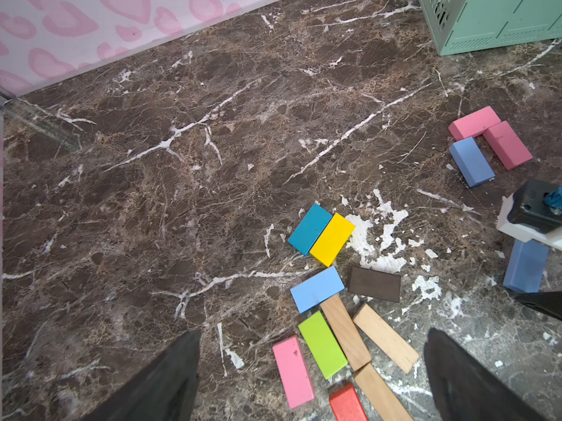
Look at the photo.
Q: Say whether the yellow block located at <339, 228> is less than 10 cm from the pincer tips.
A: no
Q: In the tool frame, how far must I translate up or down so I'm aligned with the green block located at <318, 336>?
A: 15.6 cm down
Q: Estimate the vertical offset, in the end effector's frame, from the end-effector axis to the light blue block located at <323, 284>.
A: 11.8 cm down
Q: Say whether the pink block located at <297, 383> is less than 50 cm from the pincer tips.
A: yes
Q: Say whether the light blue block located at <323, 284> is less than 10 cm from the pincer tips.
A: no
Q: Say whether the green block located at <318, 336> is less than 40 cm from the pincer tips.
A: yes
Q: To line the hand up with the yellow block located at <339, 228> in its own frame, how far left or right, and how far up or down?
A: 3.5 cm right / 7.1 cm down
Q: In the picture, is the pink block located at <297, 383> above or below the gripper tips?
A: below
